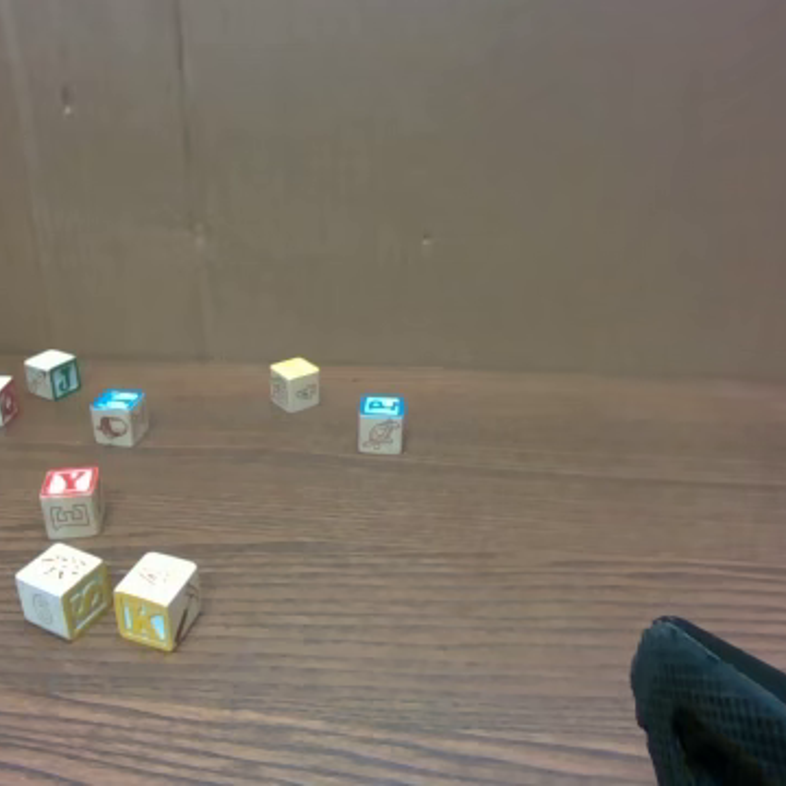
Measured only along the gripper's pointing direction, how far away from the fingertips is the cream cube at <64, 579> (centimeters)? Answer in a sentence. Along the gripper's pointing direction, the cream cube at <64, 579> lies ahead of the fingertips by 19.5 centimeters.
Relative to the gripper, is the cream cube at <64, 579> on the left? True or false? True
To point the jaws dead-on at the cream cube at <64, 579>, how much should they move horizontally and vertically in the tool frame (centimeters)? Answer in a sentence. To line the gripper up with the cream cube at <64, 579> in its own frame, it should move 11.2 centimeters to the left and 15.0 centimeters down.
